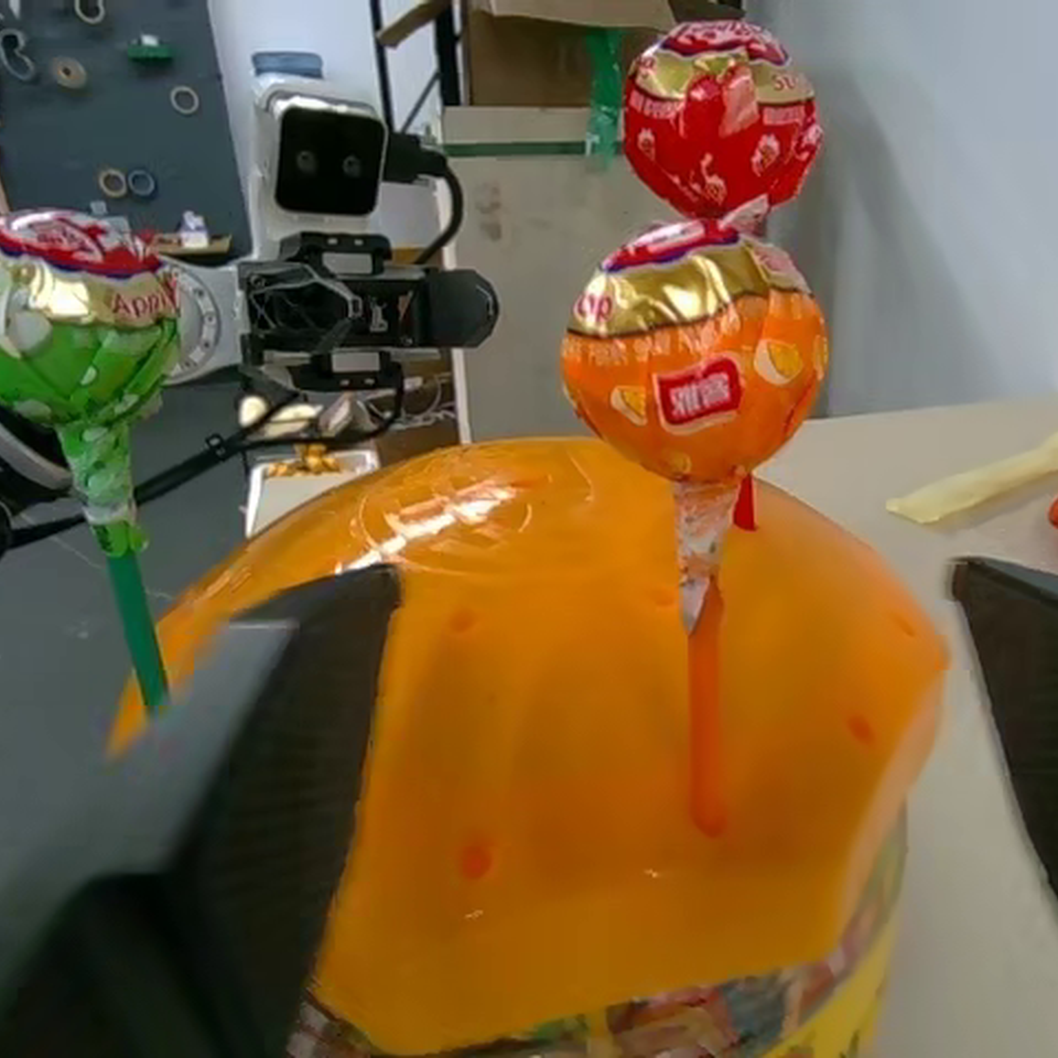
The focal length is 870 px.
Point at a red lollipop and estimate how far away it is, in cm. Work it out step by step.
Pixel: (724, 133)
Endpoints: (624, 120), (816, 120)
Span in pixels = 816 − 624 = 192 px
Physical span ≈ 3.0 cm
Depth = focal length × physical span / span in pixels = 870 × 3.0 / 192 = 13.6 cm
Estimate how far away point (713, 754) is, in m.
0.119
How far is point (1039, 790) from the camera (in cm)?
8.4
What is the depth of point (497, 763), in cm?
12.2
